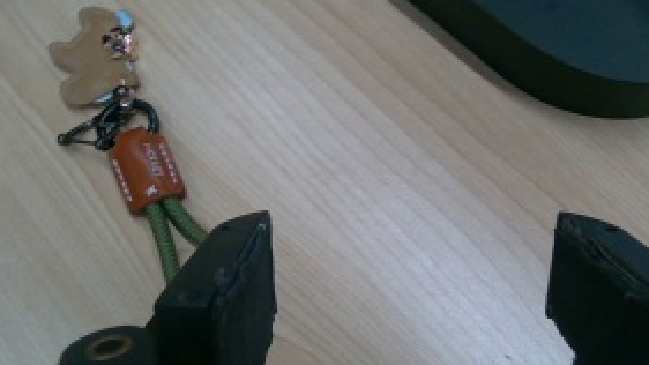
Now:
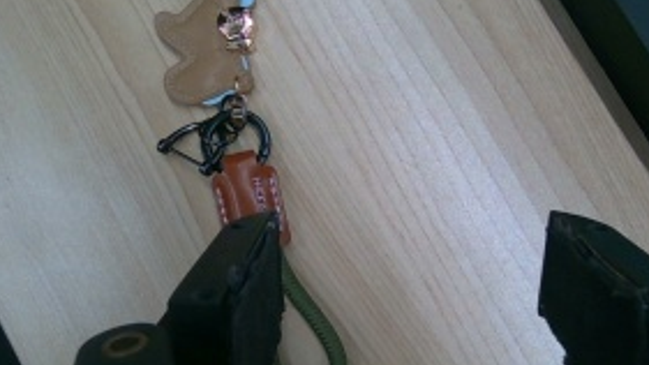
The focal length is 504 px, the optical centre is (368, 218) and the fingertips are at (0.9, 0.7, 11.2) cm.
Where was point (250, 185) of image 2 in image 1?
[141, 151]
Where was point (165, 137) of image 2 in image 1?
[64, 132]
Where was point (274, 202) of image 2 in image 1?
[166, 162]
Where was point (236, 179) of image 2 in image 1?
[129, 149]
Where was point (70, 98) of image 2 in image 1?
out of view
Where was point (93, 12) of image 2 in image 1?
out of view
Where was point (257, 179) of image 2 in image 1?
[147, 144]
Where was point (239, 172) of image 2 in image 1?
[131, 144]
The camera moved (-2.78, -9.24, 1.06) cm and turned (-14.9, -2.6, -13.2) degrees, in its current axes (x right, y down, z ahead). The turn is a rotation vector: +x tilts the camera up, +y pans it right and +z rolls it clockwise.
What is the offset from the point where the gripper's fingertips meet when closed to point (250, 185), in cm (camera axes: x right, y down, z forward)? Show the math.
Same point in image 1: (141, 151)
Lens distortion: small
Without the rotation = (141, 151) rotated by (14.9, 2.6, 13.2) degrees = (188, -39)
Disparity in y = -39 - 185 = -224 px
Pixels from centre = -39 - 218 = -257 px
Depth = (focal length * move down - pixels from centre * move ahead) / disparity = (504 * (-9.24) - (-257) * 1.06) / (-224) = (-4656.96 - (-272.42)) / (-224) = -4384.54 / (-224) = 19.6 cm
Right of the camera = (x - centre x) * depth / focal length = (250 - 368) * 19.6 / 504 = -4.6 cm
Down from the camera = (y - centre y) * depth / focal length = (185 - 218) * 19.6 / 504 = -1.3 cm
Offset = (right, down, depth) - fingertips = (-4.6, -1.3, 19.6) - (0.9, 0.7, 11.2) = (-5.5, -2.0, 8.4) cm
Between the fingers? no
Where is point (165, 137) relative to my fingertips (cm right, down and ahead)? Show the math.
Same point in image 1: (64, 132)
Lens distortion: small
Without the rotation = (64, 132) rotated by (14.9, 2.6, 13.2) degrees = (111, -80)
Disparity in y = -80 - 137 = -217 px
Pixels from centre = -80 - 218 = -298 px
Depth = (focal length * move down - pixels from centre * move ahead) / disparity = (504 * (-9.24) - (-298) * 1.06) / (-217) = (-4656.96 - (-315.88)) / (-217) = -4341.08 / (-217) = 20.0 cm
Right of the camera = (x - centre x) * depth / focal length = (165 - 368) * 20.0 / 504 = -8.1 cm
Down from the camera = (y - centre y) * depth / focal length = (137 - 218) * 20.0 / 504 = -3.2 cm
Offset = (right, down, depth) - fingertips = (-8.1, -3.2, 20.0) - (0.9, 0.7, 11.2) = (-9.0, -3.9, 8.8) cm
Between the fingers? no
